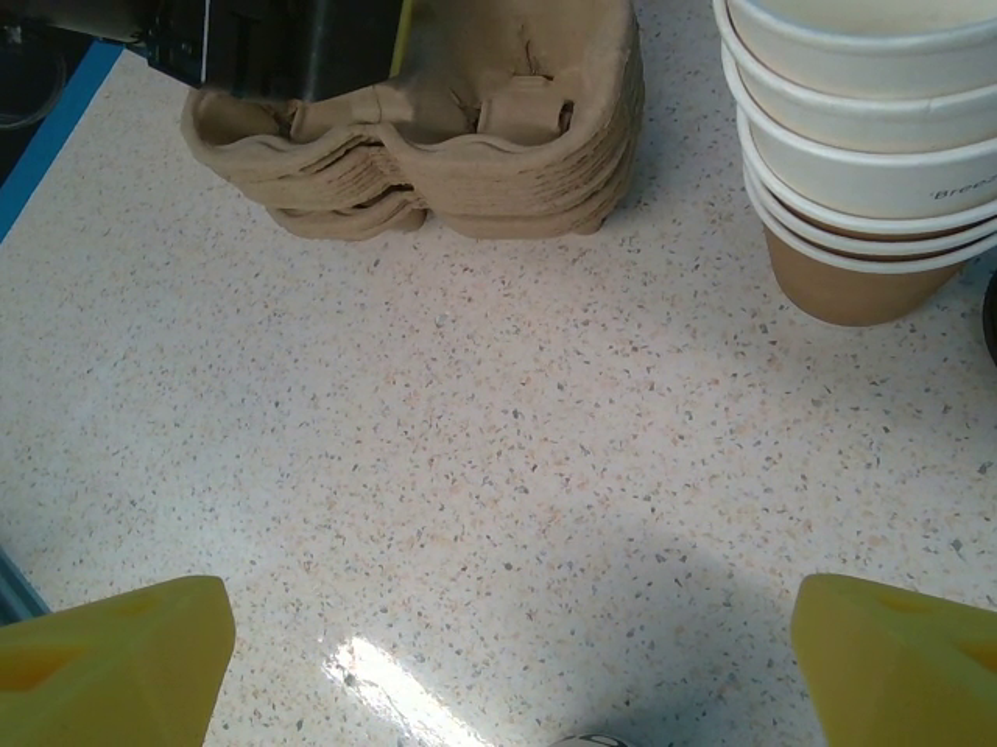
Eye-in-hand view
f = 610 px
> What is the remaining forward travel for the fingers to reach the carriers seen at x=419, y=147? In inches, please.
~8.0 in
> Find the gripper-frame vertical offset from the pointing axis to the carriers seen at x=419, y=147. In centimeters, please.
Up 4.7 cm
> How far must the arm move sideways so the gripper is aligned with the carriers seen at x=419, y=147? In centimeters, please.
Left 3.6 cm
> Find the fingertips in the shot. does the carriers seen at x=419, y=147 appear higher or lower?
Higher
